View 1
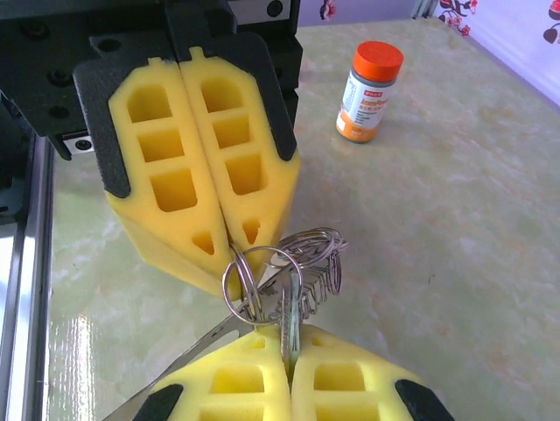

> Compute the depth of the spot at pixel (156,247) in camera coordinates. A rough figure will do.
The camera sees the spot at pixel (156,247) at a depth of 3 inches.
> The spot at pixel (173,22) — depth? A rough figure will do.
The depth of the spot at pixel (173,22) is 4 inches.
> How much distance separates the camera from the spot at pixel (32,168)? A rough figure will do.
The spot at pixel (32,168) appears at a camera distance of 14 inches.
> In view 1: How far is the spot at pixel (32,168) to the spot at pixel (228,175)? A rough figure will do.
The 3D distance between the spot at pixel (32,168) and the spot at pixel (228,175) comes to 15 inches.
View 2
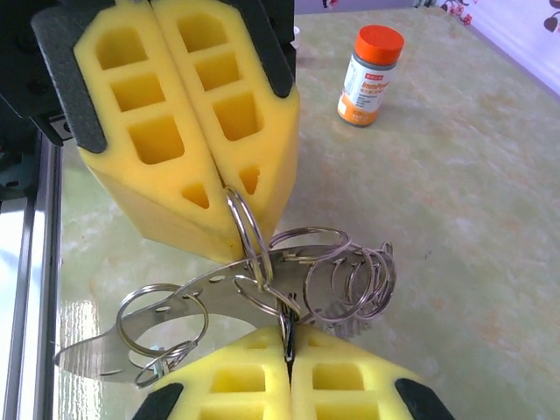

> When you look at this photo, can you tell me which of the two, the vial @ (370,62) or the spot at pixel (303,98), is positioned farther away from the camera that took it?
Comparing the vial @ (370,62) with the spot at pixel (303,98), the object at greater depth is the spot at pixel (303,98).
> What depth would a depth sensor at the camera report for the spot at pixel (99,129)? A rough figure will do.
The spot at pixel (99,129) sits 3 inches from the camera.
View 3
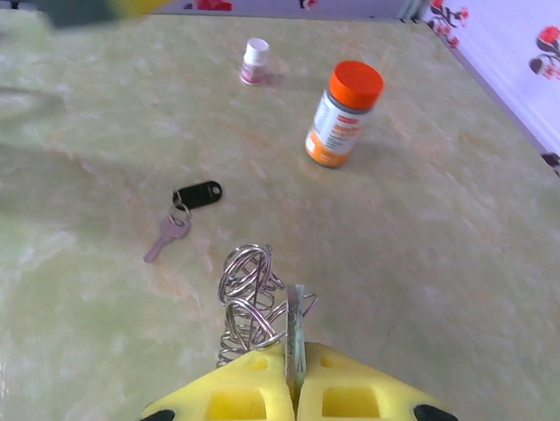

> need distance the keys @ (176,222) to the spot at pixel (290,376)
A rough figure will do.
distance from the keys @ (176,222) to the spot at pixel (290,376) is roughly 12 inches
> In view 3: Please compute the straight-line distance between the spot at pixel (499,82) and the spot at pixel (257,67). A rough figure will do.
The segment joining the spot at pixel (499,82) and the spot at pixel (257,67) has a length of 17 inches.
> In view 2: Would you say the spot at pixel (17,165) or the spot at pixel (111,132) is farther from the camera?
Checking the spot at pixel (17,165) against the spot at pixel (111,132), the farther from the camera turns out to be the spot at pixel (17,165).
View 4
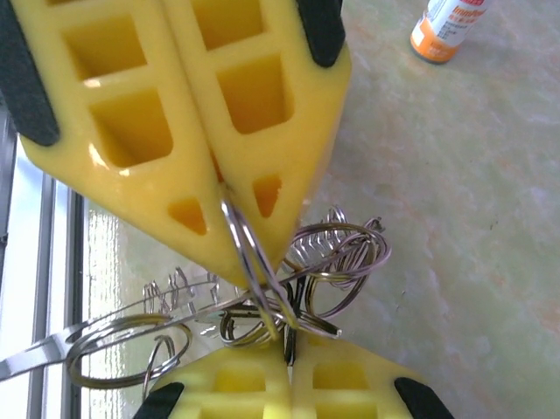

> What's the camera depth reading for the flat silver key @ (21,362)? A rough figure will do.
From where the picture was taken, the flat silver key @ (21,362) is about 8 inches away.
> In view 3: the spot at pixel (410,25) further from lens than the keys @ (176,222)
Yep.
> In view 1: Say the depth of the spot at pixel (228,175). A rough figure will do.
The depth of the spot at pixel (228,175) is 4 inches.
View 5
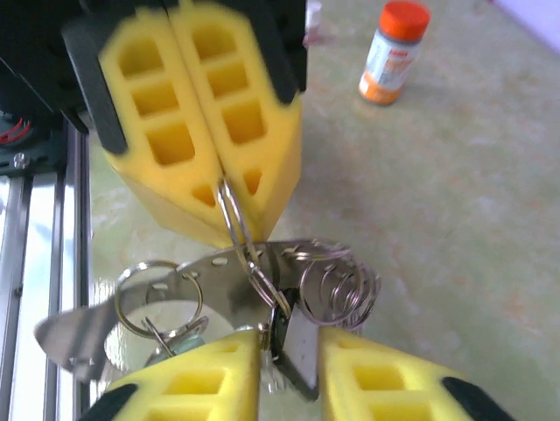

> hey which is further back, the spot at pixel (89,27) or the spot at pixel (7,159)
Comparing how far the spot at pixel (89,27) and the spot at pixel (7,159) are from the camera, the farther is the spot at pixel (7,159).
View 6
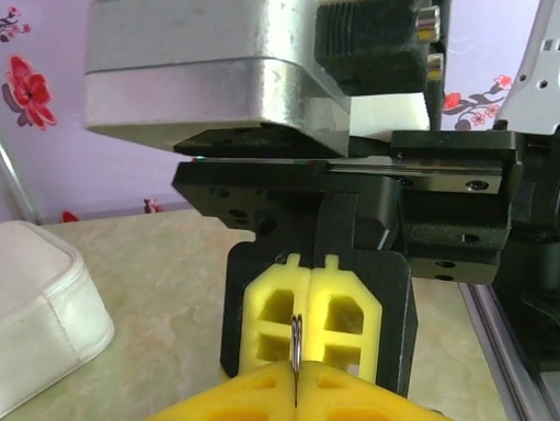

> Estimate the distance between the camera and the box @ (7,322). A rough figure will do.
From the viewpoint of this photo, the box @ (7,322) is 14 inches away.
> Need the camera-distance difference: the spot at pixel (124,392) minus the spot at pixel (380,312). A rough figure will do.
From the viewpoint, the spot at pixel (124,392) is farther than the spot at pixel (380,312) by approximately 10 inches.
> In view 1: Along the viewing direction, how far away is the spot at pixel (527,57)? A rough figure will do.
The spot at pixel (527,57) has a depth from the camera of 23 inches.
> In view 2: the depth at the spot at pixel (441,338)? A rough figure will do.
From the look of it, the spot at pixel (441,338) is 12 inches from the camera.
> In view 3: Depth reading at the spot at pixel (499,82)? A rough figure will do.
The camera depth at the spot at pixel (499,82) is 25 inches.
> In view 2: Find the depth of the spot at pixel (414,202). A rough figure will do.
The range from the camera to the spot at pixel (414,202) is 15 inches.
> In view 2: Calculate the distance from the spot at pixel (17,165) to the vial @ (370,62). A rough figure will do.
The spot at pixel (17,165) and the vial @ (370,62) are 15 inches apart.
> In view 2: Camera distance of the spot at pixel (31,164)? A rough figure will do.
From the lens, the spot at pixel (31,164) is about 14 inches away.
